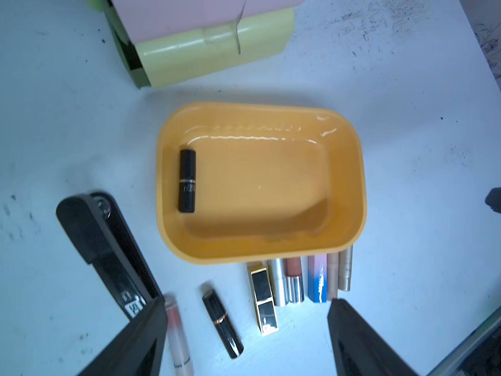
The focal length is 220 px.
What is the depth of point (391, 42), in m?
0.390
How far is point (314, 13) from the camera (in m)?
0.360
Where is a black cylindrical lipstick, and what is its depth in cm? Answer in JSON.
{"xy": [187, 180], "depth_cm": 26.6}
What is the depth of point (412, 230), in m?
0.358
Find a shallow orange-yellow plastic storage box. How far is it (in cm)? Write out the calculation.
Pixel: (261, 255)
Edges: (156, 180), (365, 191)
Span in pixels = √((365 - 156)² + (191 - 180)²) = 209 px
Actual span ≈ 24.5 cm
Distance = focal length × actual span / span in pixels = 220 × 24.5 / 209 = 25.8 cm
